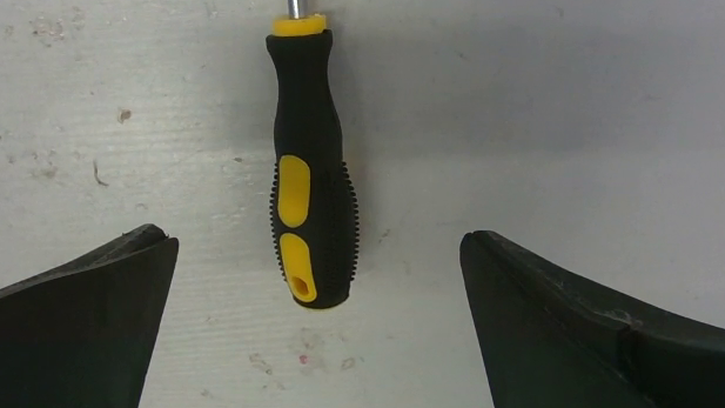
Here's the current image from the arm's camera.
Prompt: How distant is the screwdriver from the gripper fingertips?
Response: The screwdriver is 1.8cm away.

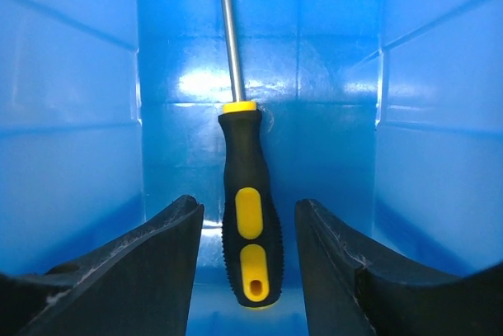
Prompt: How distant is the screwdriver from the gripper fingertips?
Response: The screwdriver is 2.5cm away.

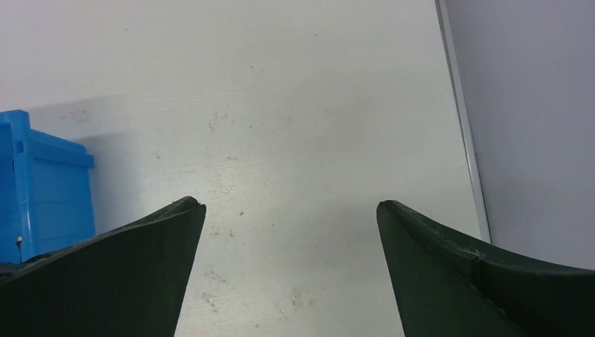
Prompt: How distant is the blue bin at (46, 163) from the gripper fingertips?
Response: The blue bin is 30.1cm away.

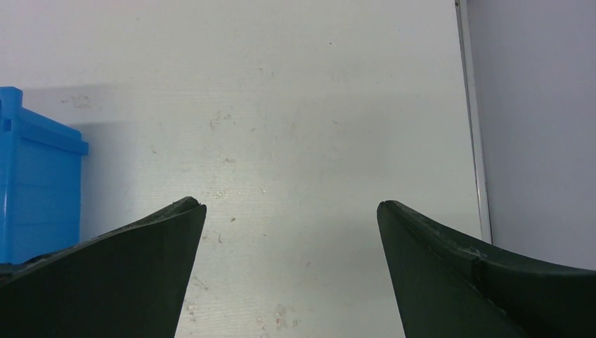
Prompt: How distant is the blue bin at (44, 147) from the gripper fingertips?
Response: The blue bin is 30.7cm away.

